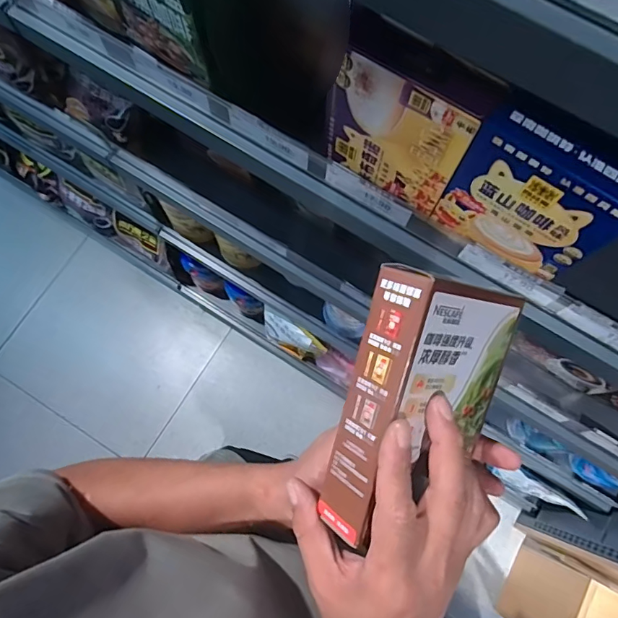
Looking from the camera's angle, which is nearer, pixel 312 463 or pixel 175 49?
pixel 312 463

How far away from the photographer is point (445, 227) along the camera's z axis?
48.9 centimetres

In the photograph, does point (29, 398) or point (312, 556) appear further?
point (29, 398)

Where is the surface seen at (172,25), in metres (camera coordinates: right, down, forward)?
(-0.124, -0.258, 0.442)

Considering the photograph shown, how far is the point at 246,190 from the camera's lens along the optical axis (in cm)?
81.0

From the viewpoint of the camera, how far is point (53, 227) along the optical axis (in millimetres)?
1659

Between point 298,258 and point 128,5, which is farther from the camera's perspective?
point 298,258

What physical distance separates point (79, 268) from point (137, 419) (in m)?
0.550

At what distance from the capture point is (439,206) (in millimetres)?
468

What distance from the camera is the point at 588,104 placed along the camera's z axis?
0.316 m

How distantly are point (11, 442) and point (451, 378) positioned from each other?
1.574 meters

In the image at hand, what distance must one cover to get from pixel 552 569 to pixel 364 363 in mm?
1313

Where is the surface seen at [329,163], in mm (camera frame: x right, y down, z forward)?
(21, -150, 497)

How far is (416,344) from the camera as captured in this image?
0.240m

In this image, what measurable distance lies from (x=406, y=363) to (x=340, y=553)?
126 millimetres

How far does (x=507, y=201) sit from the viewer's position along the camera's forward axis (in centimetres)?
39.7

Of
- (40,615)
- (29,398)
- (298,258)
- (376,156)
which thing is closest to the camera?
(40,615)

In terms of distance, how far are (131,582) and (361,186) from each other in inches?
15.59

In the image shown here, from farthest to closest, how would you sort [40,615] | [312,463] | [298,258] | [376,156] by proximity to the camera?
[298,258] → [376,156] → [312,463] → [40,615]

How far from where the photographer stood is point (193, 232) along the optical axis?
107.8 centimetres

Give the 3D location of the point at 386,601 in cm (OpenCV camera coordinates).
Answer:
(4.1, 15.3, 23.6)

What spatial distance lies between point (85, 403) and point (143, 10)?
1.301 m

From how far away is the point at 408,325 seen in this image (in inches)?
9.49
